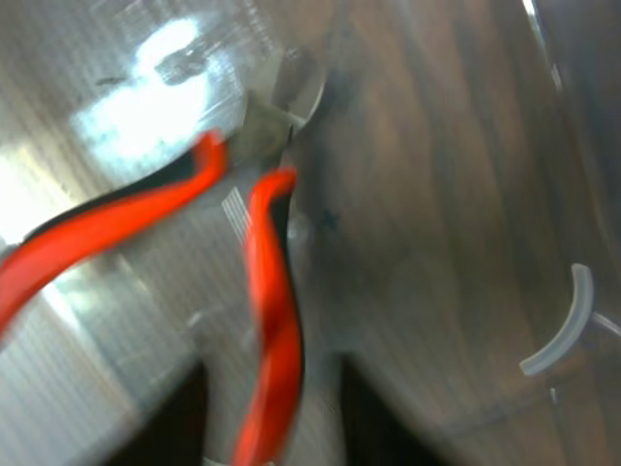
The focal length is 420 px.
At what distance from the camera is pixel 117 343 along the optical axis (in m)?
0.137

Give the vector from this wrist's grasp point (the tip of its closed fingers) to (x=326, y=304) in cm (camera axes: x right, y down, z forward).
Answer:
(1.4, -1.1, 4.3)

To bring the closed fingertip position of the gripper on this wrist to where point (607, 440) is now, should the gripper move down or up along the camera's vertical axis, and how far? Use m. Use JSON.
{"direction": "down", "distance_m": 0.039}

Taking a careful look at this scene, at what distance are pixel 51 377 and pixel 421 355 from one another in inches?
5.05

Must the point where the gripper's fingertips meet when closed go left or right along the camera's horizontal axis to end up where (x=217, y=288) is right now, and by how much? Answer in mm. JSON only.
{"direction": "left", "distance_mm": 21}

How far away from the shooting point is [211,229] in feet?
0.423

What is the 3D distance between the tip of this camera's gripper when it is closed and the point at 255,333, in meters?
0.045

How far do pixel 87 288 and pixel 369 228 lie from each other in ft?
0.306

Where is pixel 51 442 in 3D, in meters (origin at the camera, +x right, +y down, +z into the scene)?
(-0.096, 0.077, 0.146)

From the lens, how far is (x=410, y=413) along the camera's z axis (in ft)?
0.489

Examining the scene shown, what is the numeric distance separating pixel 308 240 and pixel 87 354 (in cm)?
8.6

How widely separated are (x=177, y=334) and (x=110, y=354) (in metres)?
0.025

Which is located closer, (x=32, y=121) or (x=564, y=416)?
(x=32, y=121)

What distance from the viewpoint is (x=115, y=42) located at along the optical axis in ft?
0.373

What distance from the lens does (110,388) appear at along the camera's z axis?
14.1 cm

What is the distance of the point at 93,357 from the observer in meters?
0.138

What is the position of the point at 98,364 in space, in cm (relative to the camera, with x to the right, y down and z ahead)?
(-7.3, 4.5, 13.9)

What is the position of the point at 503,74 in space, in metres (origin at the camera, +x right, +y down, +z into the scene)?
(0.054, -0.045, 0.123)

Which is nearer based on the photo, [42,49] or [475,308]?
[42,49]

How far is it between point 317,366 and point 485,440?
0.067 metres

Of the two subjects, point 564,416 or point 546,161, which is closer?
point 546,161

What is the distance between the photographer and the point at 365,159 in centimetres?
12.7

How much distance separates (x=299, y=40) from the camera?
0.117 metres

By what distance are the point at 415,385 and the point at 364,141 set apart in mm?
84

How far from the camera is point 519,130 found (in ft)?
0.417
